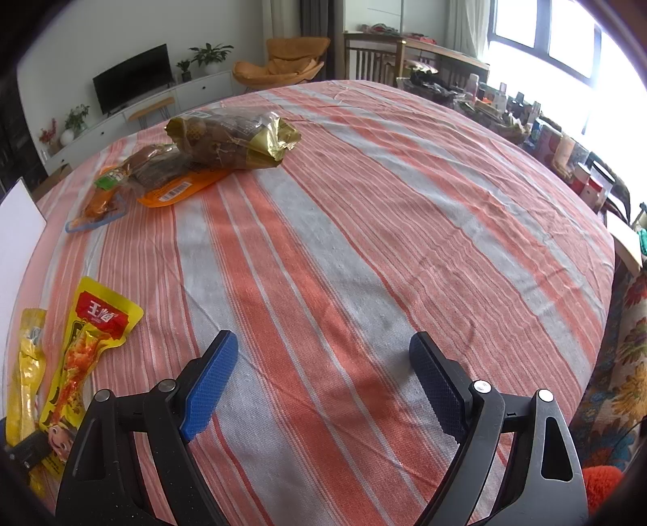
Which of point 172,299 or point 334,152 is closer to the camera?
point 172,299

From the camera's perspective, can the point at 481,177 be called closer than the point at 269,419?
No

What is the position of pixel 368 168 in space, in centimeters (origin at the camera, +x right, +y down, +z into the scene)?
(4.4, -9.3, 21.5)

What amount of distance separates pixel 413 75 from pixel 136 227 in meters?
0.904

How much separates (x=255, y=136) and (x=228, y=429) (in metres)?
0.212

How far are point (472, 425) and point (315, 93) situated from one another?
54.4 centimetres

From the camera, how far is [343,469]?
81mm

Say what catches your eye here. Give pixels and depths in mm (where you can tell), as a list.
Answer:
- window (542, 48)
- striped tablecloth (364, 227): 166 mm

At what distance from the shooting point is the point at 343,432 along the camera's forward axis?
91 mm

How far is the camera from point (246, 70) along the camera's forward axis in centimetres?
140.6

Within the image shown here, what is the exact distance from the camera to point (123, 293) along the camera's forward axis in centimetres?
13.6

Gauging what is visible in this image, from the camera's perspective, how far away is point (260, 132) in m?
0.191

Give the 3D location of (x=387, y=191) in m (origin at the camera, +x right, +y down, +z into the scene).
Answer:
(0.055, -0.063, 0.192)

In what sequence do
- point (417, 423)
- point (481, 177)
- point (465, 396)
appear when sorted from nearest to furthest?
point (465, 396) → point (417, 423) → point (481, 177)

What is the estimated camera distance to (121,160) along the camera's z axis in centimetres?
29.0

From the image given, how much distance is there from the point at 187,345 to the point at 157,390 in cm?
5.6

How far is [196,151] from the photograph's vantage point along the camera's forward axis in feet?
0.650

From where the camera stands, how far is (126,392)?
9.5cm
